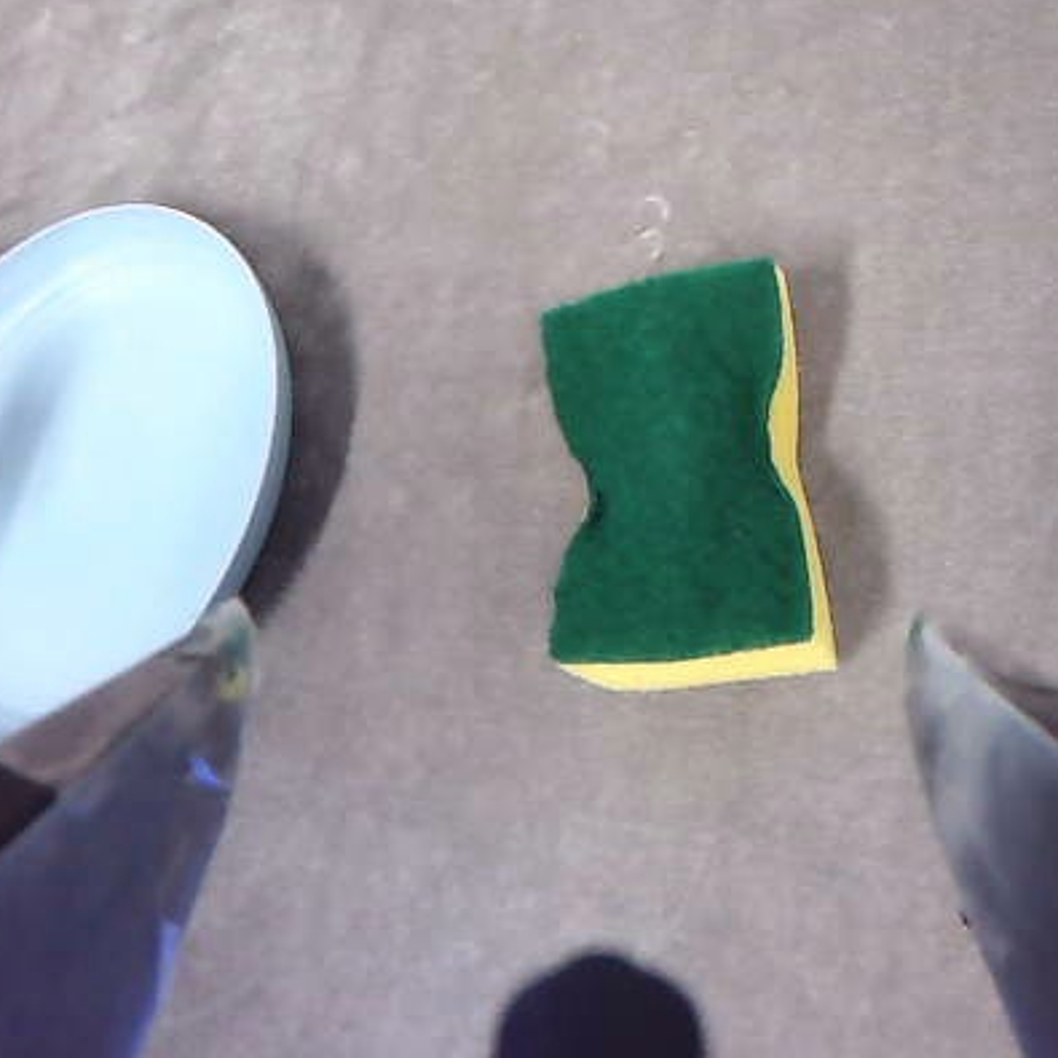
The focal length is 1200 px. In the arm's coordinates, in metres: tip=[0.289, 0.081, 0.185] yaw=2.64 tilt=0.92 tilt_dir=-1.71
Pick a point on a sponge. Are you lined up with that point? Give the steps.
Sponge: at (687, 470)
Where the gripper would land, going straight down: (900, 848)
Gap right in the image ≈ -0.034 m
Gap up in the image ≈ 0.084 m
Image right, in the arm's axes = (cos(yaw), sin(yaw)) = (cos(2.64), sin(2.64)) = (-0.877, 0.481)
Image up, in the arm's axes = (-sin(yaw), cos(yaw)) = (-0.481, -0.877)
Move = gap right × image right + gap up × image up = -0.034 × (-0.877, 0.481) + 0.084 × (-0.481, -0.877) = (-0.011, -0.090) m
New position = tip + move = (0.289, 0.081) + (-0.011, -0.090) = (0.278, -0.009) m
Distance to move = √((-0.011)² + (-0.090)²) = 0.091 m
Lined up (within 0.02 m)? 0.091 ≥ 0.02, so no
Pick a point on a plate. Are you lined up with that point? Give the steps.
Plate: at (65, 480)
Where the gripper would land, going straight down: (900, 848)
Gap right in the image ≈ -0.283 m
Gap up in the image ≈ 0.138 m
Image right, in the arm's axes = (cos(yaw), sin(yaw)) = (cos(2.64), sin(2.64)) = (-0.877, 0.481)
Image up, in the arm's axes = (-sin(yaw), cos(yaw)) = (-0.481, -0.877)
Move = gap right × image right + gap up × image up = -0.283 × (-0.877, 0.481) + 0.138 × (-0.481, -0.877) = (0.182, -0.257) m
New position = tip + move = (0.289, 0.081) + (0.182, -0.257) = (0.471, -0.176) m
Distance to move = √(0.182² + (-0.257)²) = 0.315 m
Lined up (within 0.02 m)? 0.315 ≥ 0.02, so no
